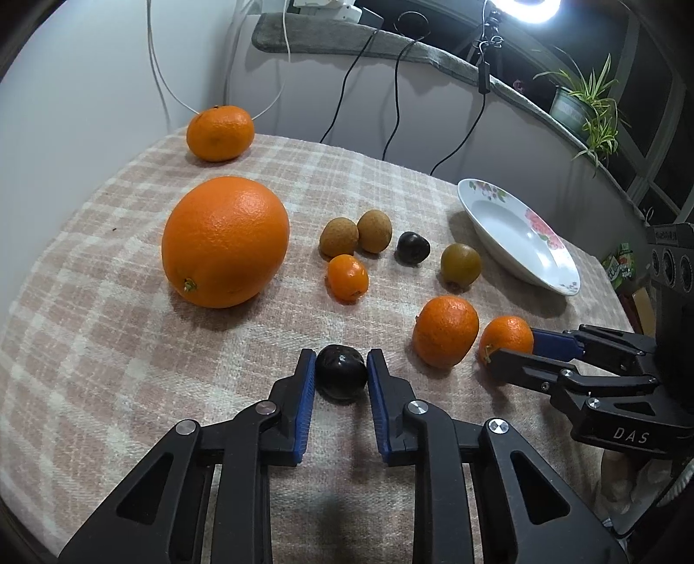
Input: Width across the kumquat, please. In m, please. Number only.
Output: 0.023
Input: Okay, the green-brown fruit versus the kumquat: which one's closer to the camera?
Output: kumquat
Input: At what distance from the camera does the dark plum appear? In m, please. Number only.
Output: 0.110
